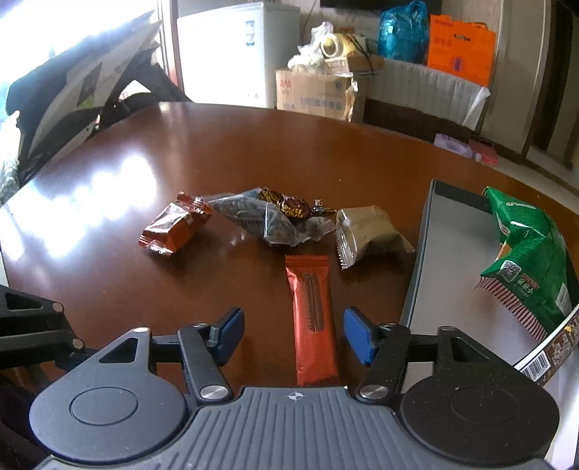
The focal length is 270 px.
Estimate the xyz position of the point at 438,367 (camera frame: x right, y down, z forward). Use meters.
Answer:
(0.040, 0.034, 0.063)

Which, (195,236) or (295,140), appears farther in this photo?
(295,140)

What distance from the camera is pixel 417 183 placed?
1.018ft

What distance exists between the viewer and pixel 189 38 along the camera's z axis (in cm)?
153.9

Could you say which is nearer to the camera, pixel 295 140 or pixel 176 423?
pixel 176 423

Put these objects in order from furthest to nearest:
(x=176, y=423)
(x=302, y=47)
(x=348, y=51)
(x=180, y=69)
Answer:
1. (x=180, y=69)
2. (x=302, y=47)
3. (x=348, y=51)
4. (x=176, y=423)

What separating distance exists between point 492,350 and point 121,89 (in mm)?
1368

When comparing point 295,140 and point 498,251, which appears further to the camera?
point 295,140

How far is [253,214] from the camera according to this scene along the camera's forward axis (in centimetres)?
21.9

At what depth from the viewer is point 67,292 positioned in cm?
19.0

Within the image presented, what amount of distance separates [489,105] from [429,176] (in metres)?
1.94

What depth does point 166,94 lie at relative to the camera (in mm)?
1131

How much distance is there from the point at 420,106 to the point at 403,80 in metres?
0.20

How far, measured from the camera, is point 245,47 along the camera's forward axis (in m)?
1.47

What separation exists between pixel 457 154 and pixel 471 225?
23.3 cm

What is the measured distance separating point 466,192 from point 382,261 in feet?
0.39

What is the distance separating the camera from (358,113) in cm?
149.7

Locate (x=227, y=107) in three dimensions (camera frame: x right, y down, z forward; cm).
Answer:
(-15.8, -31.7, 53.8)

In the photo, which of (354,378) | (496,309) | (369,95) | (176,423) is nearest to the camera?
(176,423)

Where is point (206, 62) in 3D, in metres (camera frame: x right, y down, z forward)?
(-0.708, -1.456, 1.665)

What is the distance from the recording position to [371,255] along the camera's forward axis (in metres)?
0.22

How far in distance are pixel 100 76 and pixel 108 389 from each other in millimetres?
1167

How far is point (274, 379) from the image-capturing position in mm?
153
